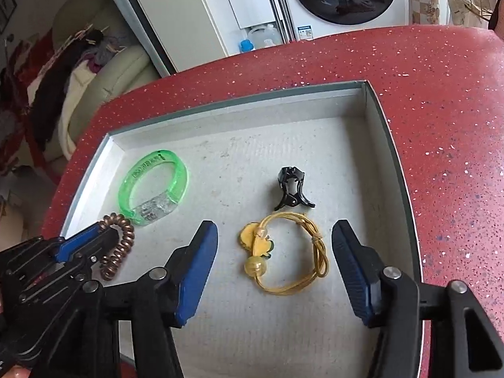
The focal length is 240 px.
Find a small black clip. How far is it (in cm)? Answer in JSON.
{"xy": [287, 173], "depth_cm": 16.4}
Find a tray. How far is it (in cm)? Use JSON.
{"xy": [250, 345], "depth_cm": 11.4}
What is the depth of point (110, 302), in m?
0.062
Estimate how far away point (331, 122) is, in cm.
20.0
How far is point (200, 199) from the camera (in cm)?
18.6
